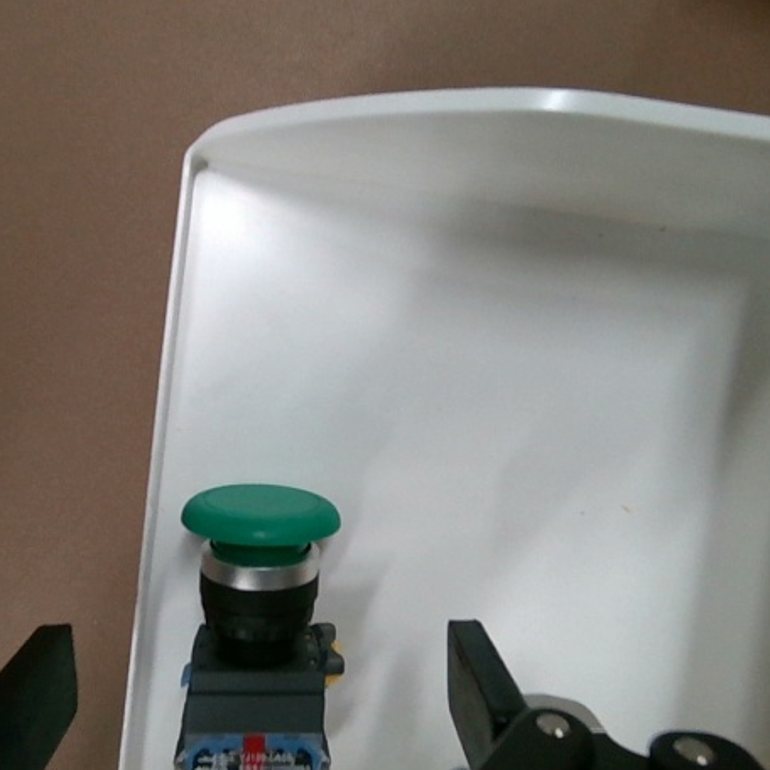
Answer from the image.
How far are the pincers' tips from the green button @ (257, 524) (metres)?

Around 0.035 metres to the green button @ (257, 524).

